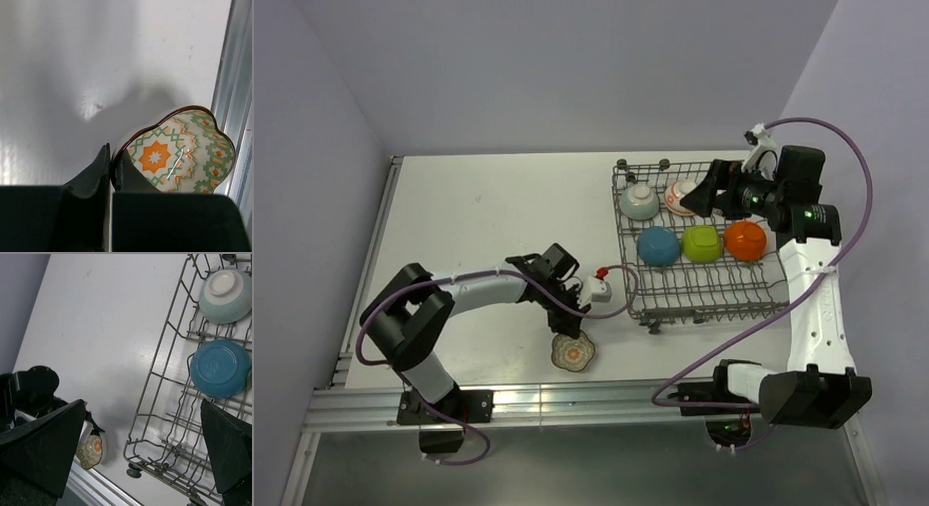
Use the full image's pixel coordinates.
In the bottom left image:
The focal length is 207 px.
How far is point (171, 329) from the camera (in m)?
0.486
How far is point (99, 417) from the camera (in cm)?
55.5
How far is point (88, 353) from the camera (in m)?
0.609
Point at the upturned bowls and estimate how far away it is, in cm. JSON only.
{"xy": [220, 368], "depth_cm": 36.6}
